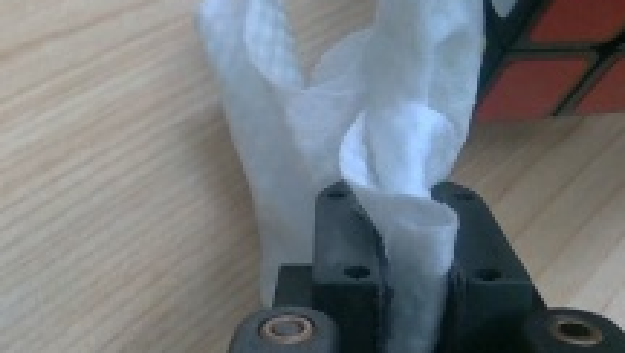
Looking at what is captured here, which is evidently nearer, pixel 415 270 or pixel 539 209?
pixel 415 270

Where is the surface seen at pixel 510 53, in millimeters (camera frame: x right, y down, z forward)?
(27, -17, 86)

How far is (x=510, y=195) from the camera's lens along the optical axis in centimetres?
14.3

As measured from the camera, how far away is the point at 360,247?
0.271 feet

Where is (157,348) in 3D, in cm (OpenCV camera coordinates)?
(-2.7, 3.1, 11.2)

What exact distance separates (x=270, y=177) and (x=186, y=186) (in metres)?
0.030

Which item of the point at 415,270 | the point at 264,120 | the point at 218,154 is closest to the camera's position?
the point at 415,270

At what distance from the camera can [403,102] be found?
0.088 metres

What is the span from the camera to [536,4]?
7.9 cm

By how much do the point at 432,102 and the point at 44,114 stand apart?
85 millimetres

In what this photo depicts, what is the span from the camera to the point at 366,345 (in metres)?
0.076

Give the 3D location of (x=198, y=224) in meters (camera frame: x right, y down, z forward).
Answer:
(-0.023, 0.010, 0.126)

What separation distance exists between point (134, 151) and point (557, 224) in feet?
0.309

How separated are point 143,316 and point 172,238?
0.017 meters

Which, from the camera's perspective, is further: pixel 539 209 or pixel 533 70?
pixel 539 209

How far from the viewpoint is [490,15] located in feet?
0.254

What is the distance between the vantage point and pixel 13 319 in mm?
110

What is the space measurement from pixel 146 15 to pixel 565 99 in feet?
0.323

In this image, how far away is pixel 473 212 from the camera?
0.292ft

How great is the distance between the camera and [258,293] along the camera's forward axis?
0.117 meters

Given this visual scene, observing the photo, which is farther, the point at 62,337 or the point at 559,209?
the point at 559,209

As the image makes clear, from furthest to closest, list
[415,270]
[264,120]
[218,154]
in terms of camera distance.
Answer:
[218,154] > [264,120] > [415,270]

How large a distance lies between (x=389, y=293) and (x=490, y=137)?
0.265 ft
